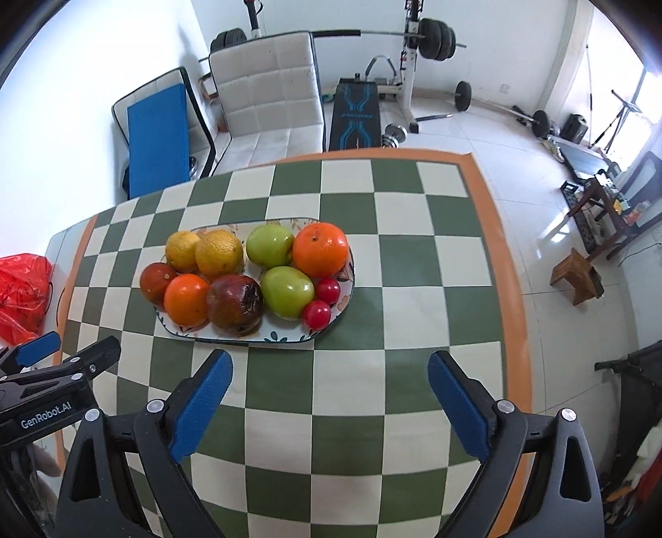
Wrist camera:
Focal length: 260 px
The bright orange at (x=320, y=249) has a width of 0.060 m.
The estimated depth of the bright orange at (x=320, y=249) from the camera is 0.259 m.
